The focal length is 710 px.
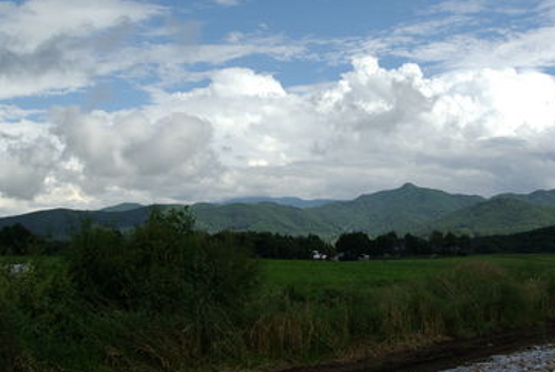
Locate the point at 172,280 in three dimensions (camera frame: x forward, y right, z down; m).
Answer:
(18.25, -2.57, 2.35)

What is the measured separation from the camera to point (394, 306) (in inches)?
861

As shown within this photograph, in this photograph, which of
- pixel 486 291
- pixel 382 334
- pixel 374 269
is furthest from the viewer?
pixel 374 269

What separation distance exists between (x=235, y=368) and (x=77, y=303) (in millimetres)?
3902

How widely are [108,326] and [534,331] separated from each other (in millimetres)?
14750

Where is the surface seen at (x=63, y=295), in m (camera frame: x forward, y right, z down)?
(16.80, -4.77, 2.46)

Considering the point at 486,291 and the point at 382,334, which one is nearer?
the point at 382,334

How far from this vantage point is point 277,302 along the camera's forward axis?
792 inches

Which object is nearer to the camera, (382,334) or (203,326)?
(203,326)

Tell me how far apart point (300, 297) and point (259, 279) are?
6555mm

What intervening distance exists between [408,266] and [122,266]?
58.5 metres

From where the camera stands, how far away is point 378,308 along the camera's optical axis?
70.4ft

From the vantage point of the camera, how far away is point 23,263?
1686cm

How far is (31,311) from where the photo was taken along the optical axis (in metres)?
15.6

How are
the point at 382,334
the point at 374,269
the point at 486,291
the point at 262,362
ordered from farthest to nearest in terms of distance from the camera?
the point at 374,269
the point at 486,291
the point at 382,334
the point at 262,362

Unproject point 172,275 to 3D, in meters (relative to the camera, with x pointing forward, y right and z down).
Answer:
(18.34, -2.58, 2.25)

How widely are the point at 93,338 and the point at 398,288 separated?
441 inches

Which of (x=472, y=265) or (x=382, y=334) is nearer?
(x=382, y=334)

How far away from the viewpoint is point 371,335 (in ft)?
67.7

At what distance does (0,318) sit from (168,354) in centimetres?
405

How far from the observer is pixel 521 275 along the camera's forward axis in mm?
30867

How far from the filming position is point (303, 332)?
19.1 meters

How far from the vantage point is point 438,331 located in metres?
22.6
